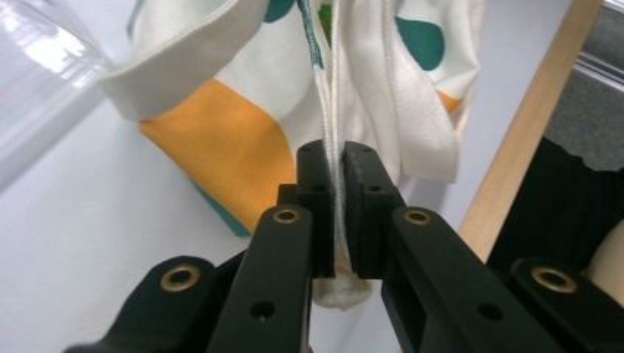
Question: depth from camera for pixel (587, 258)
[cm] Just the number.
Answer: 28.9

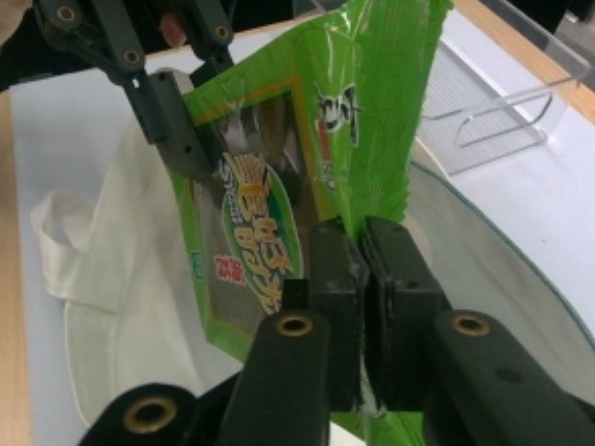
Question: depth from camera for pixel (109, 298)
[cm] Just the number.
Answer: 22.5

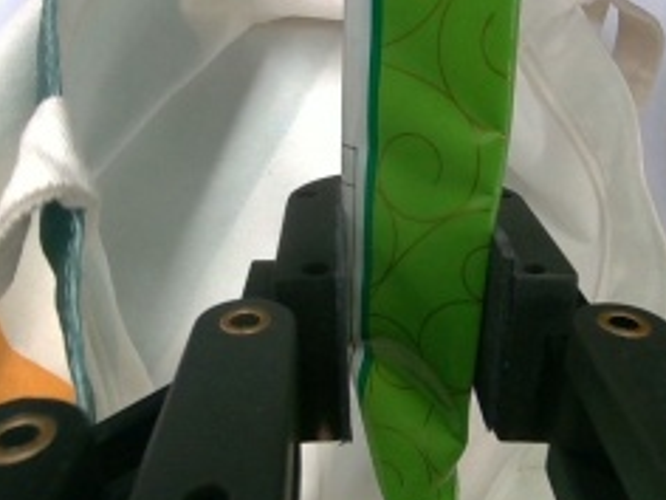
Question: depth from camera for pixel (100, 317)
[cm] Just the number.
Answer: 14.0

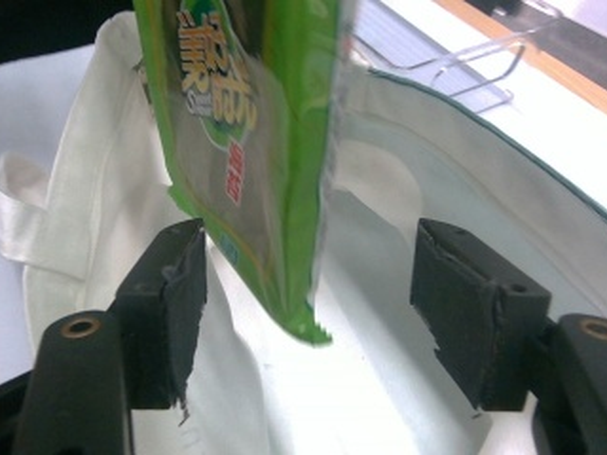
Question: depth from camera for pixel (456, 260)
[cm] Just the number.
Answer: 8.5

